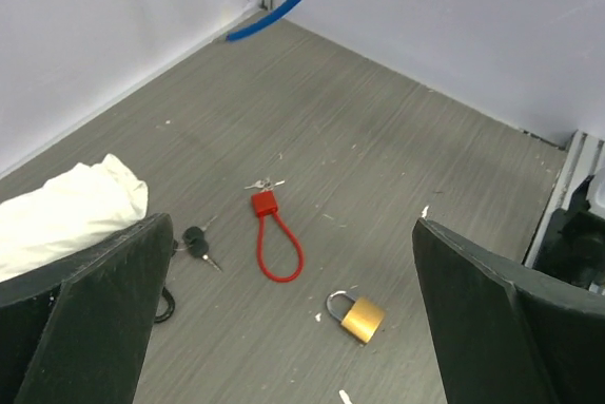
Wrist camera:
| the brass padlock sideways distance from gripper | 8.5 centimetres right |
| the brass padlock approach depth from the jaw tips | 10.9 centimetres |
